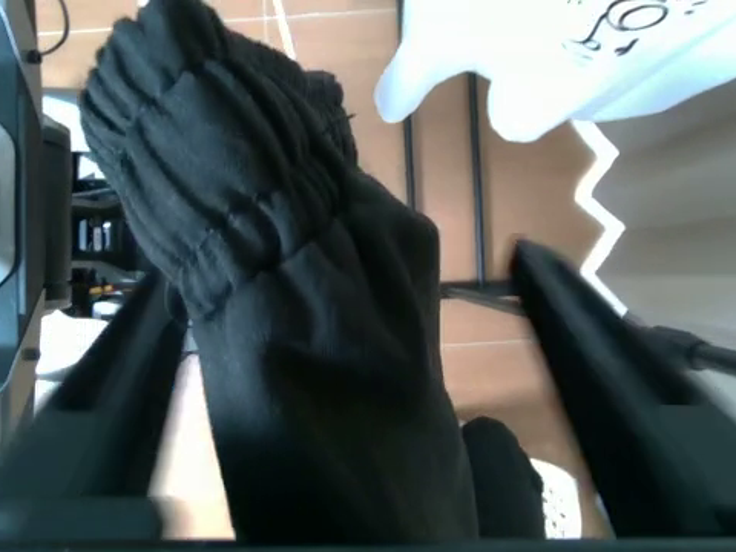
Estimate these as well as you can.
How far is the surface at (641,218) away from the surface at (451,126)? (in mm) Number only.

457

distance camera the surface at (574,226)
(in mm) Number only.

1222

Please report the distance between the lens and the surface at (451,126). (in mm) Number only.

1198

Estimate depth: the surface at (489,236). (in mm) Number only.

1209

Which one is less deep in the scene, the surface at (120,285) or the surface at (641,218)?

surface at (120,285)

Estimate the true distance between the surface at (120,285) and the surface at (574,226). (in mm) Number only.

1031

whats closer to the camera the surface at (621,161) or the surface at (540,78)

surface at (540,78)

What's the spatial distance between the surface at (489,236) and the surface at (540,78)? (in mm) Number only.

547

